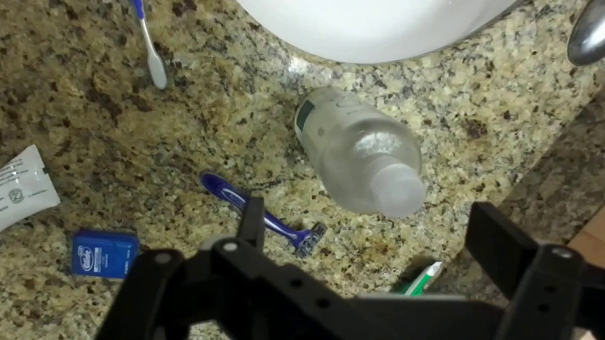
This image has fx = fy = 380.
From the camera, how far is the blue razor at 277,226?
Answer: 33.1 cm
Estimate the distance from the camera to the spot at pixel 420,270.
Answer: 39.6 cm
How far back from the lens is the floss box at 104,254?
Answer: 31.9 cm
